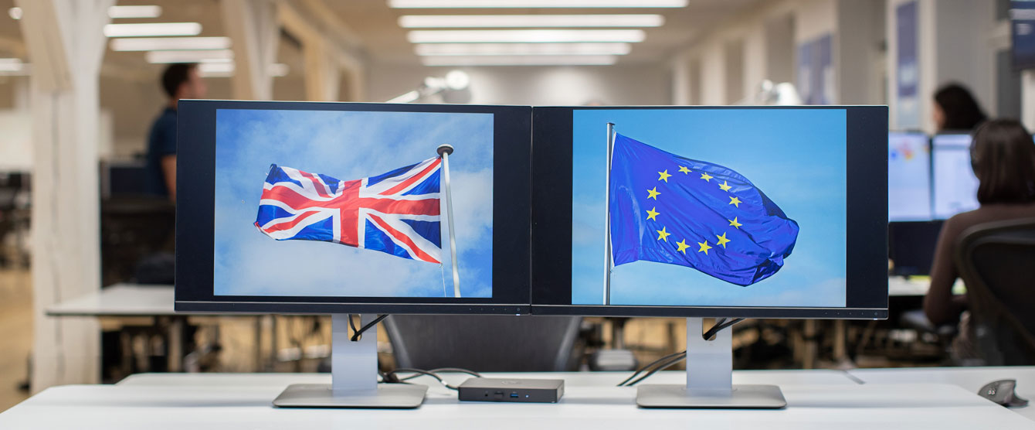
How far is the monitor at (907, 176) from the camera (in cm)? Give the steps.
Opposite edges: (908, 131), (910, 220)
Physical size ≈ 32.2 cm
Apparent size = √((910 − 908)² + (220 − 131)²) = 89 px
Focal length ≈ 850 px
Depth = focal length × physical size ÷ apparent size = 850 × 32.2 ÷ 89 = 307.5 cm
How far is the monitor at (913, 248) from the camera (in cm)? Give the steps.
Opposite edges: (916, 221), (916, 275)
Physical size ≈ 20.1 cm
Apparent size = 275 − 221 = 54 px
Depth = focal length × physical size ÷ apparent size = 850 × 20.1 ÷ 54 = 316.4 cm
